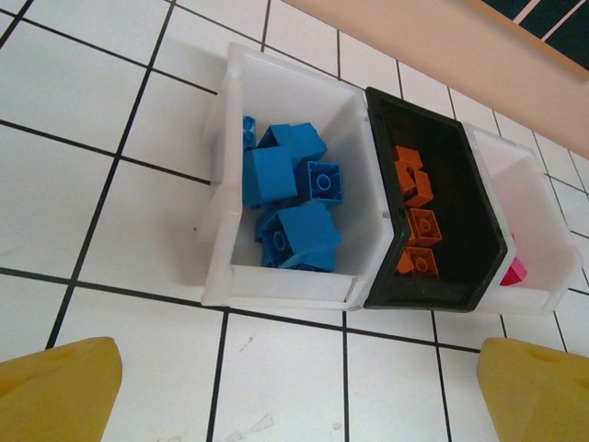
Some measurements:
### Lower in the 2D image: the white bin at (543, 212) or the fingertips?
the fingertips

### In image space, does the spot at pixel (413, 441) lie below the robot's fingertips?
yes

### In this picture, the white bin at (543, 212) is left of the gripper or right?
right

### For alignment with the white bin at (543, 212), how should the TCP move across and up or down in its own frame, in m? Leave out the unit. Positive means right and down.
(0.265, 0.089)

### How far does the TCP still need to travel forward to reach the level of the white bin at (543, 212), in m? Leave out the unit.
0.284

